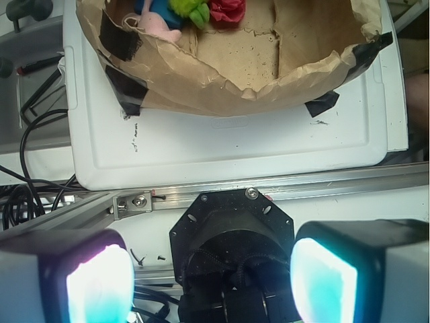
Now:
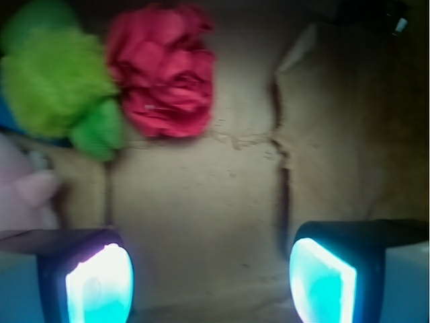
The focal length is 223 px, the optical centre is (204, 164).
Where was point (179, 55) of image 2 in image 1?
out of view
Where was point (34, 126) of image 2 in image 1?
[180, 7]
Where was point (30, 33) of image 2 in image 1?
out of view
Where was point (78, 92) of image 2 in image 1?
out of view
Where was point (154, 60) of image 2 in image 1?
out of view
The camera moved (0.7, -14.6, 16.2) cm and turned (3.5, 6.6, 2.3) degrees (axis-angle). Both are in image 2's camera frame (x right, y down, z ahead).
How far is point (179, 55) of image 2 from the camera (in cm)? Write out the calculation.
Same point in image 1: out of view, so can't triangulate
Depth ~ 9.1 cm
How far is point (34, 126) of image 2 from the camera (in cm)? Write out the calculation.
Same point in image 1: (180, 7)
Lens distortion: too large to triangulate
Depth ~ 8.5 cm
